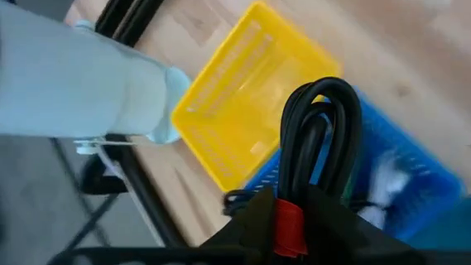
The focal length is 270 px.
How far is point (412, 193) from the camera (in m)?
0.197
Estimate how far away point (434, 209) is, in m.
0.171
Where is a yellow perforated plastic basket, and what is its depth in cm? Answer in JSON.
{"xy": [267, 60], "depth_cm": 29.2}
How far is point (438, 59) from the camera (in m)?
0.225
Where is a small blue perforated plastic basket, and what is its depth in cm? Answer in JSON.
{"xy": [429, 196], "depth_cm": 18.1}
